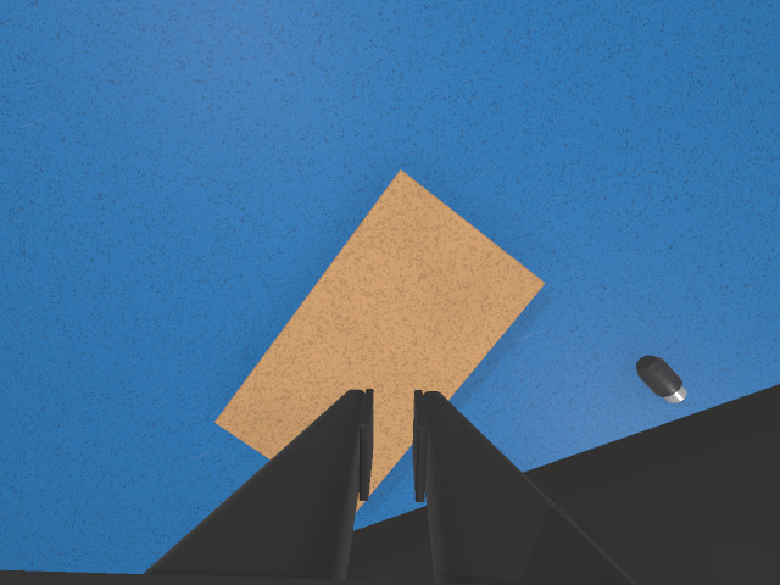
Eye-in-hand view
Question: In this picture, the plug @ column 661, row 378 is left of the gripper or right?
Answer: Right

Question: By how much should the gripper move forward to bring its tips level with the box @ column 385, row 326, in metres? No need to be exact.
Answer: 0.22m

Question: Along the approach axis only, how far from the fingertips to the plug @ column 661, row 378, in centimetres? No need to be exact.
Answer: 23cm

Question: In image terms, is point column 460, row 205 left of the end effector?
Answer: No

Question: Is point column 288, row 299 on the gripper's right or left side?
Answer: Left

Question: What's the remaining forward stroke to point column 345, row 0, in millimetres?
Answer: 255mm

